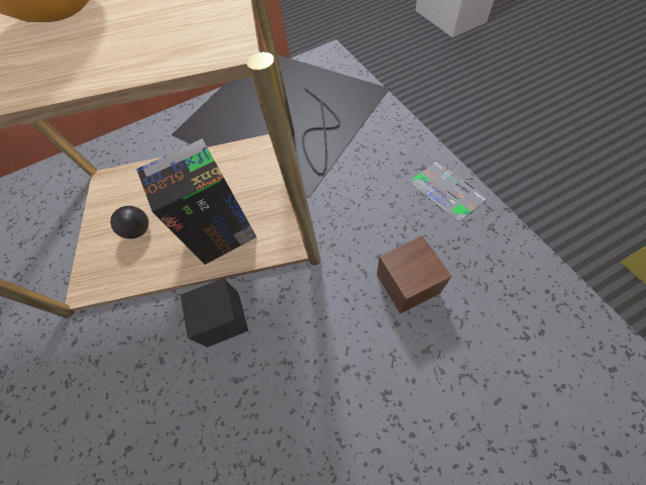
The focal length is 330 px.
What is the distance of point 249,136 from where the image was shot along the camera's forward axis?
513 millimetres

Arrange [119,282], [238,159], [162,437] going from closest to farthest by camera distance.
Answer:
[162,437] < [119,282] < [238,159]

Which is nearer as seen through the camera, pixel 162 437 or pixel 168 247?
pixel 162 437

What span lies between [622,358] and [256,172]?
468mm

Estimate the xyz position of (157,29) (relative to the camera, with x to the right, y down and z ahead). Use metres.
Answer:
(-0.103, -0.132, 0.202)

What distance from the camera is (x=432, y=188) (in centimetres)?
43.5

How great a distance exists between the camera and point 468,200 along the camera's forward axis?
0.421 meters

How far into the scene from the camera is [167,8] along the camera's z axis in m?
0.214

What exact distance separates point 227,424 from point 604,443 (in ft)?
1.141

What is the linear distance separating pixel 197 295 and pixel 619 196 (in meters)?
1.556

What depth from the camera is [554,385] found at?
31.5 cm

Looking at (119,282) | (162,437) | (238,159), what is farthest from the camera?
(238,159)

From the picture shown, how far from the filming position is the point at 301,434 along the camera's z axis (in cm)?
31.5

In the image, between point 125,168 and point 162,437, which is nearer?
point 162,437

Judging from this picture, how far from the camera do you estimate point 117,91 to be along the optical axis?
0.177 meters

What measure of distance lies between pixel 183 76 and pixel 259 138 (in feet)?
1.076

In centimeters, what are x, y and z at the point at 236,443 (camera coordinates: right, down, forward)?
(-8.4, 19.5, 31.7)

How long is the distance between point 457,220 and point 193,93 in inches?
31.88

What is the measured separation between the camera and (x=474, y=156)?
4.556 feet

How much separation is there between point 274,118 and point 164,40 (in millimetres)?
79

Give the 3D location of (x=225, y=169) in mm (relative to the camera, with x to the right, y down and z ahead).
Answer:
(-142, -107, 475)

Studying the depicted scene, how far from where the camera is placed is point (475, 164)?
1.368 metres
